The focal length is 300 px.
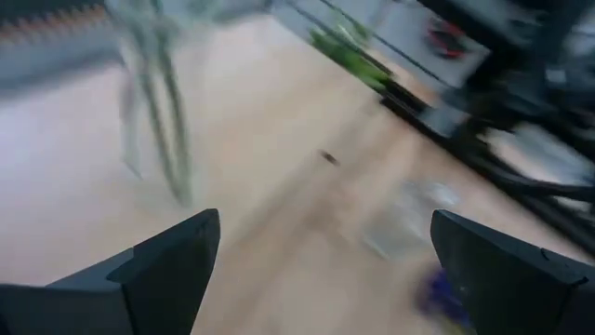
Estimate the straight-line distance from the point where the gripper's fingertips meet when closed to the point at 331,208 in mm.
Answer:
332

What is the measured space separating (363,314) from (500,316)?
0.322 metres

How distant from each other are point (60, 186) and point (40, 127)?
0.055 m

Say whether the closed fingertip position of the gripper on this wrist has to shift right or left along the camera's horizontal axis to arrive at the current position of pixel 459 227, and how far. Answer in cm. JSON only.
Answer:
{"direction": "right", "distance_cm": 3.8}

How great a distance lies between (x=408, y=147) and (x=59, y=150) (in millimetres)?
518

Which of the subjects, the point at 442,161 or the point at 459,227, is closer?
the point at 459,227

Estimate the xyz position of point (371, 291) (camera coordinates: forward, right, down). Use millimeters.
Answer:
(384, 91, 155)

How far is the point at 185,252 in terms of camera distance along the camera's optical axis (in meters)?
0.080

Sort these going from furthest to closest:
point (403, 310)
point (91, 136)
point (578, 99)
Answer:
point (403, 310)
point (578, 99)
point (91, 136)

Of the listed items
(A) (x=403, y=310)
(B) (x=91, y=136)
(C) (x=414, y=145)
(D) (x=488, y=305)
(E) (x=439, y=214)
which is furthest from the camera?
(C) (x=414, y=145)

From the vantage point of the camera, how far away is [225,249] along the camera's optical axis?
14.09 inches

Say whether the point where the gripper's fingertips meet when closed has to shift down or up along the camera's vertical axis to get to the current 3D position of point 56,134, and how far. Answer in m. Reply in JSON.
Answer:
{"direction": "up", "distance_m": 0.046}

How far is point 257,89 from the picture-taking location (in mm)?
313

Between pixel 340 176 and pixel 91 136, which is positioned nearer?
pixel 91 136

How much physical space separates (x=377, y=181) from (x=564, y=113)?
249 millimetres

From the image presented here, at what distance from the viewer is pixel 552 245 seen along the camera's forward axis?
539 mm

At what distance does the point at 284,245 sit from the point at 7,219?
0.266 m

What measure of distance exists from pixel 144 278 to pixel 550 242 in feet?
2.269

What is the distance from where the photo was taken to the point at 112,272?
0.203 feet

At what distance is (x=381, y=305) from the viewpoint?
377mm

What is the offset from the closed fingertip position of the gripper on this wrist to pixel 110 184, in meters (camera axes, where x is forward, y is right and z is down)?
(0.101, -0.144, -0.009)

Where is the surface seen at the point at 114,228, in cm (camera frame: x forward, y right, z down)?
(19.6, -12.2, 3.8)

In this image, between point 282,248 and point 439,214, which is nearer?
point 439,214

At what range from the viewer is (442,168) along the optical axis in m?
0.563

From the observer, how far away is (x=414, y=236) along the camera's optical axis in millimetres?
357

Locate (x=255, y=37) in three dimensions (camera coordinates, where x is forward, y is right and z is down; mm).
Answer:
(365, -55, -161)

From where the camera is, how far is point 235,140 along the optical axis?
0.268m
